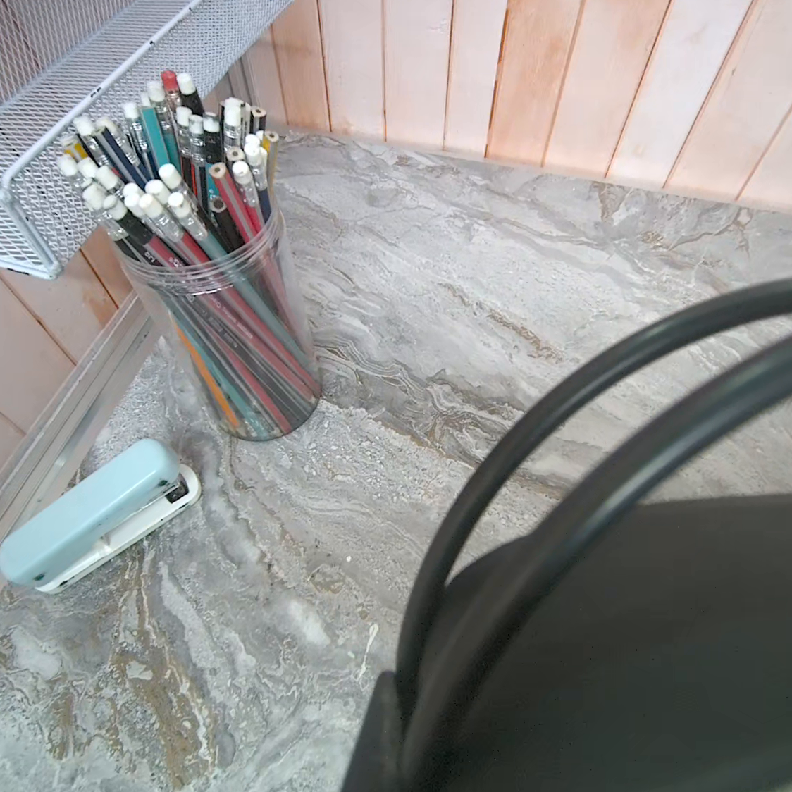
> need distance the stapler @ x=136, y=492 to the pencil cup @ x=230, y=304
Measure in inches. Number only.
4.7
> I'm wondering whether the stapler is less wide than 2.9 inches. Return a boolean.
true
